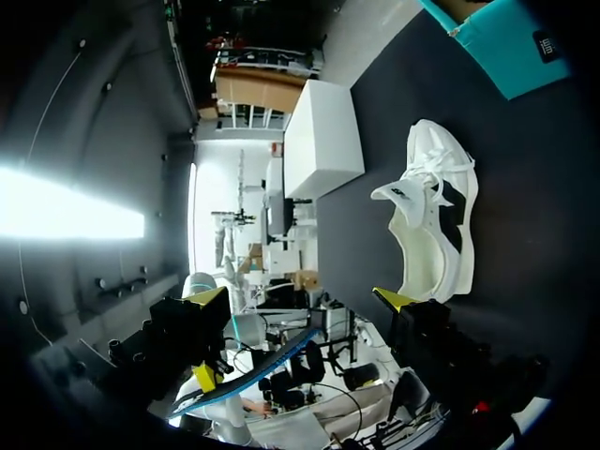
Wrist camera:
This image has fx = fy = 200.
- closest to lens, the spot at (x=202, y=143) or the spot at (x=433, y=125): The spot at (x=433, y=125)
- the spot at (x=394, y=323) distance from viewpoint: 8 cm
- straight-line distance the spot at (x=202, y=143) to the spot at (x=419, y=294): 537 cm
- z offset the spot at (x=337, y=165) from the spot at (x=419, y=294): 26 cm
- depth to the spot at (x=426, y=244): 26 cm
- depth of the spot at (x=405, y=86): 31 cm
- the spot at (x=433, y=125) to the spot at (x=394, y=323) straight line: 29 cm
